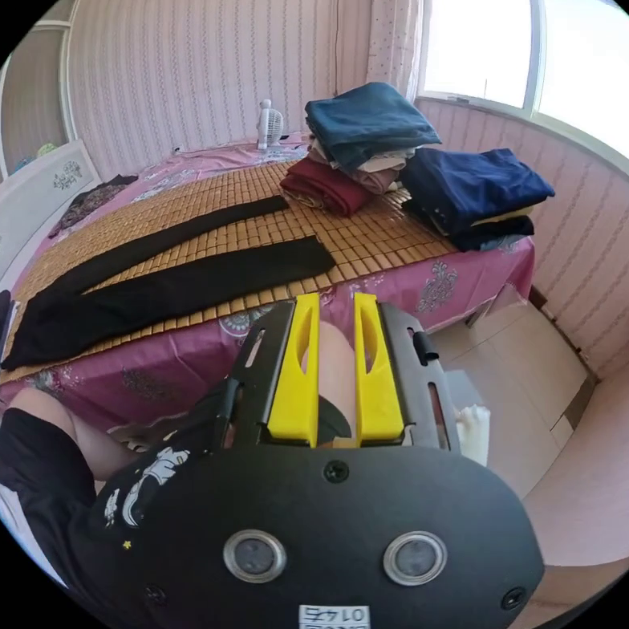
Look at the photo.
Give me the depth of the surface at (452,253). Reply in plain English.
The z-distance from the camera to the surface at (452,253) is 45.1 centimeters.
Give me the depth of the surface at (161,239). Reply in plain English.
The z-distance from the camera to the surface at (161,239) is 56.0 centimeters.
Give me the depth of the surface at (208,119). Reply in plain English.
The z-distance from the camera to the surface at (208,119) is 148.6 centimeters.
